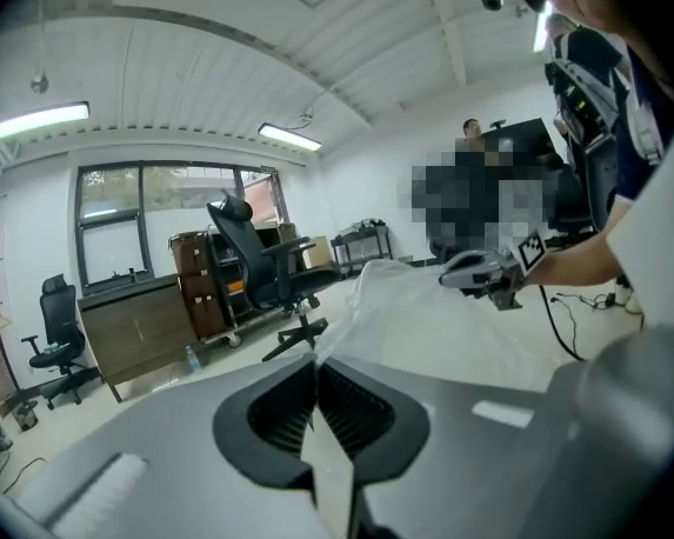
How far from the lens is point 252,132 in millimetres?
2350

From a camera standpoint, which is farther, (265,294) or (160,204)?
(160,204)

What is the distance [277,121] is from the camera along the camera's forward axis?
2305 millimetres

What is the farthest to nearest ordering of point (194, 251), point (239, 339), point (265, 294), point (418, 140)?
1. point (418, 140)
2. point (239, 339)
3. point (194, 251)
4. point (265, 294)

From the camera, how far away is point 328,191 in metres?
3.67

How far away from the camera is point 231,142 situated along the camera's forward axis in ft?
7.37

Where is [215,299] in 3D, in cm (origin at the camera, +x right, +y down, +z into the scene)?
(-98.0, 24.5, 124.3)

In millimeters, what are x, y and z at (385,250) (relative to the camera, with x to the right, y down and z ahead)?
(880, -353, 3199)

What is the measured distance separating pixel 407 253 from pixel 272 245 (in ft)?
7.48

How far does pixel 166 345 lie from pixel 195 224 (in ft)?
6.58

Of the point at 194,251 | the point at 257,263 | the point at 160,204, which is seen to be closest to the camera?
the point at 257,263

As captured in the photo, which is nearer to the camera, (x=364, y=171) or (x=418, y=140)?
(x=418, y=140)

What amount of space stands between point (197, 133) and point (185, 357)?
9.796ft

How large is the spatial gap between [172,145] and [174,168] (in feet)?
1.38

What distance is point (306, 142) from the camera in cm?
251.6

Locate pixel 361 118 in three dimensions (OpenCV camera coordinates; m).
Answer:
(0.474, -2.575, 2.513)

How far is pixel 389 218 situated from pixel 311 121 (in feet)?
7.11

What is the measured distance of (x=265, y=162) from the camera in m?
3.00

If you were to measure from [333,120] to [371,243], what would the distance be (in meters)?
2.30

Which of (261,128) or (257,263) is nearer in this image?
(257,263)

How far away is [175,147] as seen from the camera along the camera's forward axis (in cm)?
163.4

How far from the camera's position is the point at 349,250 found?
368.8 centimetres

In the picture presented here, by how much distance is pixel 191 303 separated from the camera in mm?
1102
